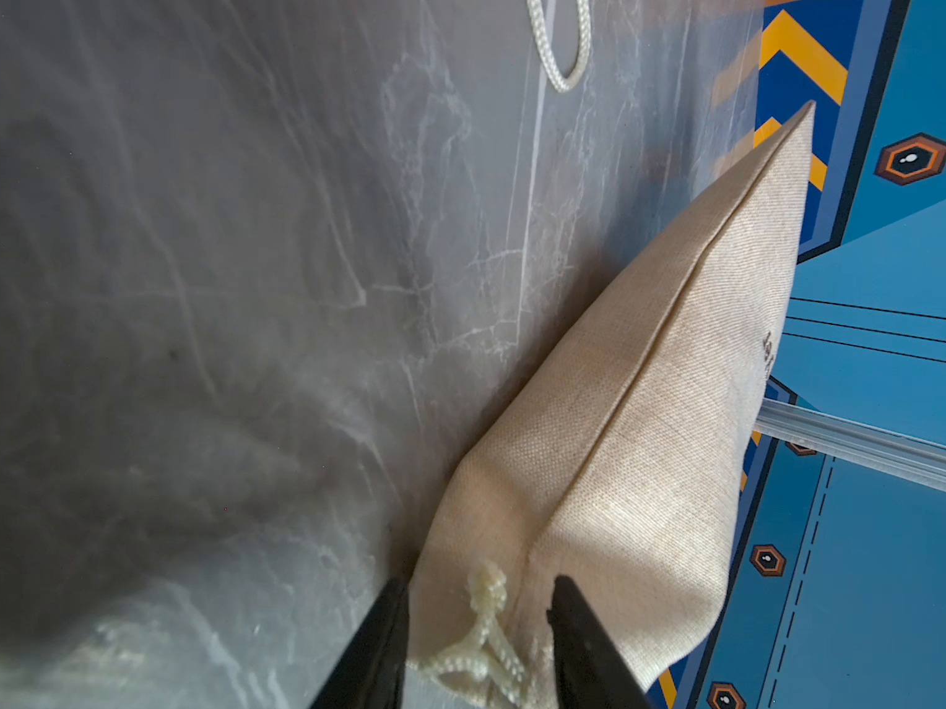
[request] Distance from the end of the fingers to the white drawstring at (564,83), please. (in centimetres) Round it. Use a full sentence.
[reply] Measured from the fingertips, the white drawstring at (564,83) is 14 cm away.
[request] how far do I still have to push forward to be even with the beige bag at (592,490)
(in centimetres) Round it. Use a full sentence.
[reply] The axial distance from the jaws to the beige bag at (592,490) is 4 cm.
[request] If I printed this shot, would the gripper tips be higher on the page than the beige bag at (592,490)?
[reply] Nope.
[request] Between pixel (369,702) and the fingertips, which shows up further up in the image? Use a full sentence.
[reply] The fingertips are further up in the image.
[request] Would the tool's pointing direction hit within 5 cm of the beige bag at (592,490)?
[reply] Yep
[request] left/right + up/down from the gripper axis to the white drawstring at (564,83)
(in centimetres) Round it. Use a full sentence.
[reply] To center the white drawstring at (564,83) on the tool axis, the gripper moves 3 cm to the right and 10 cm up.
